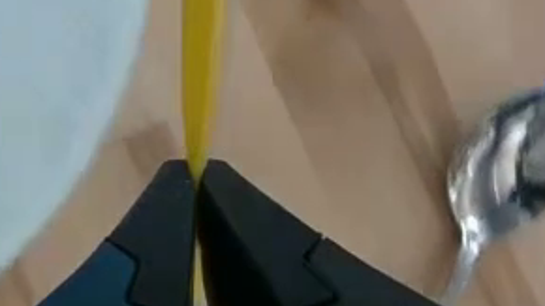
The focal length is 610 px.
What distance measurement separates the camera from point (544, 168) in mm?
249

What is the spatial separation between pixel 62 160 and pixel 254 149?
0.248 feet

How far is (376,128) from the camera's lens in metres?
0.251

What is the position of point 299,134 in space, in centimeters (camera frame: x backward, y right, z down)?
(-24.7, 1.0, -0.8)

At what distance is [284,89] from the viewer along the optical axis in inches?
9.65

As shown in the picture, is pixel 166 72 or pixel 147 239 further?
pixel 166 72

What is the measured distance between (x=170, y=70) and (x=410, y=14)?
0.096 meters

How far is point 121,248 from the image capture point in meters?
0.073

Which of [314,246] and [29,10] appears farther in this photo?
[29,10]

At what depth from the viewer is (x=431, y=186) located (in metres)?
0.255

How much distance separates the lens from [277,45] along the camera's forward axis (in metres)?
0.244

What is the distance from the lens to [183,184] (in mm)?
97

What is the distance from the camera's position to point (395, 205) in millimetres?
254

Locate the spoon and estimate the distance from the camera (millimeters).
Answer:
[512,173], 248 millimeters

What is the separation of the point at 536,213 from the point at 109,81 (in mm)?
169

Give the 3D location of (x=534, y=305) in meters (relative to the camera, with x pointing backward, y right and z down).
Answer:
(-0.264, 0.097, 0.057)

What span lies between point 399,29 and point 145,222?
0.190 metres

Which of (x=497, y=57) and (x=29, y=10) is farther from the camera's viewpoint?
(x=497, y=57)
